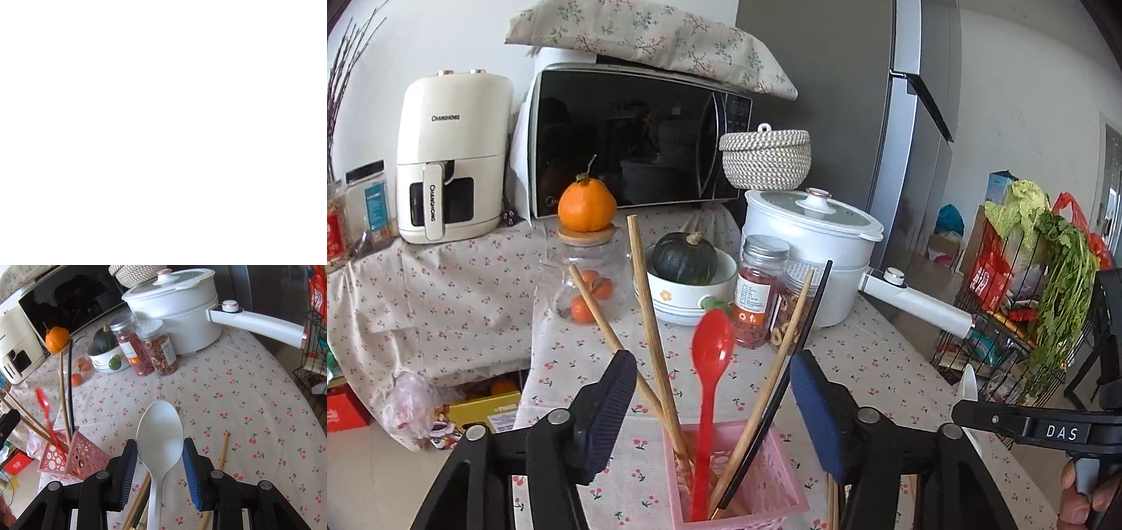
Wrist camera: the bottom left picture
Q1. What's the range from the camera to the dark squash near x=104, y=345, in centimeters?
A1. about 41.1cm

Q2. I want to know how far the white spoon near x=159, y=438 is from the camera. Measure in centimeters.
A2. about 11.8cm

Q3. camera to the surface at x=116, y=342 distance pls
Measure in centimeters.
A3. about 41.7cm

